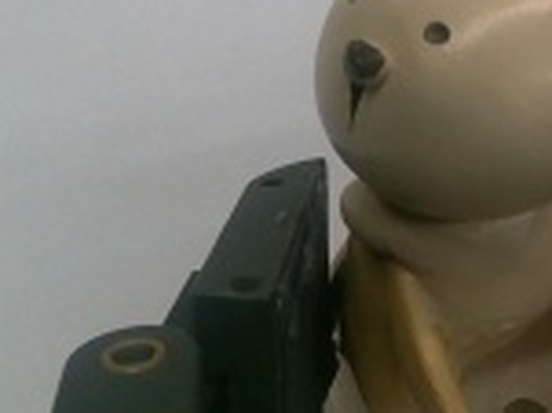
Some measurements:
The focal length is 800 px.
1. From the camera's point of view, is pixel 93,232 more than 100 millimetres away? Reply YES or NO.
YES
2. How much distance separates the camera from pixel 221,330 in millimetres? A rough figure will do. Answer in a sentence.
Its depth is about 73 millimetres.
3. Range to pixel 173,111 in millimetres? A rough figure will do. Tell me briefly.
Maybe 187 millimetres.
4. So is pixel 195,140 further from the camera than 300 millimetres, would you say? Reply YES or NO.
NO
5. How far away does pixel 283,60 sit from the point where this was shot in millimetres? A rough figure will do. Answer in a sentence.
I'd estimate 195 millimetres.
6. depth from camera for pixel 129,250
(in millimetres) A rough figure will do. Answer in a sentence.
That's 168 millimetres.
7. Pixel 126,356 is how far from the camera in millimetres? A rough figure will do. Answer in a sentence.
It's roughly 73 millimetres from the lens.
